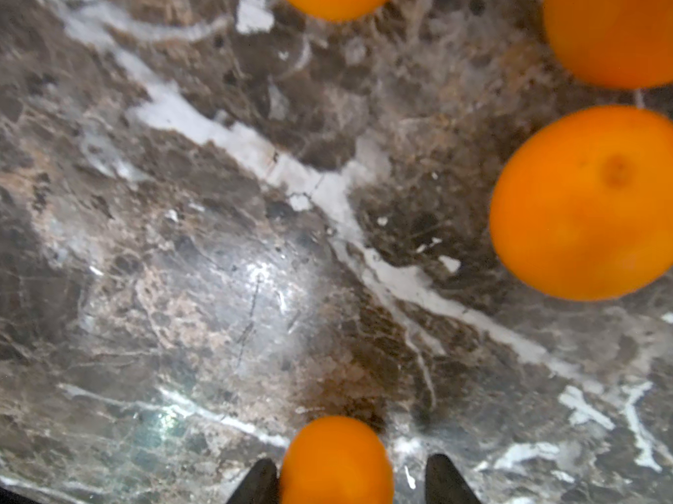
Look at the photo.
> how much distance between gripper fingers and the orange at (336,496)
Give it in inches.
0.5
